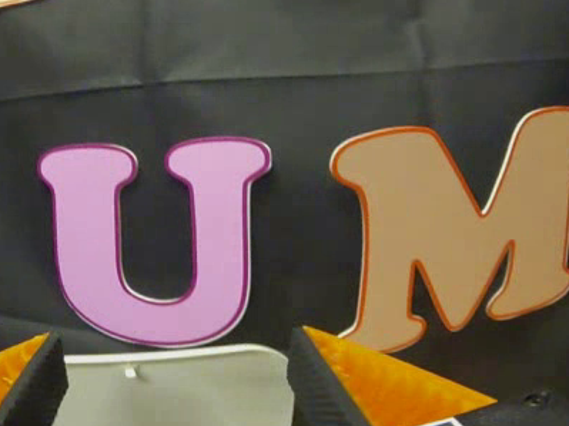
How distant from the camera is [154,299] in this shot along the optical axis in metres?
0.54

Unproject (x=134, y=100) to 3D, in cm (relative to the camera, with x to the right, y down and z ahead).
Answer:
(-18.3, -15.5, 51.5)

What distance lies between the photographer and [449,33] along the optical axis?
0.47 metres

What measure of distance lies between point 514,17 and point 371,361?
518 millimetres

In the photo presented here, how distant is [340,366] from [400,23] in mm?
476

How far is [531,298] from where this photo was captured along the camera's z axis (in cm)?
49.0

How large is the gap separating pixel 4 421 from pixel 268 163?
0.43m

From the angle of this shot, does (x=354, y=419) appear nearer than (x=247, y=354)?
Yes

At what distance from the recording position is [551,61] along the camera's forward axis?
1.493 feet

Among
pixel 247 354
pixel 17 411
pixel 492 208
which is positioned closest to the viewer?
pixel 17 411

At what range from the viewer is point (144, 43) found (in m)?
0.51

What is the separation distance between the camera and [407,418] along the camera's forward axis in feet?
0.32

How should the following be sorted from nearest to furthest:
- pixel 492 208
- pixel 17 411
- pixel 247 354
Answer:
pixel 17 411 → pixel 247 354 → pixel 492 208

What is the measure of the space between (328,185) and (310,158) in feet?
0.13

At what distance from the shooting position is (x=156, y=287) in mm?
539

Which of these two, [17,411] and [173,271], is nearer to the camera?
[17,411]

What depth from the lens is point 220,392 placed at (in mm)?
232

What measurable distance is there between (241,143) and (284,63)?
117 mm

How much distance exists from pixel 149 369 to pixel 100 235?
364 mm

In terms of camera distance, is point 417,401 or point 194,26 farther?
point 194,26

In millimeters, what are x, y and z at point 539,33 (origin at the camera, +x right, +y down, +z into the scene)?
(331, -219, 454)

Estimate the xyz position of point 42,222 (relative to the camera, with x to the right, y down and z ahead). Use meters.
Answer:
(-0.319, 0.027, 0.544)

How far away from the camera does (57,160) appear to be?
1.743ft
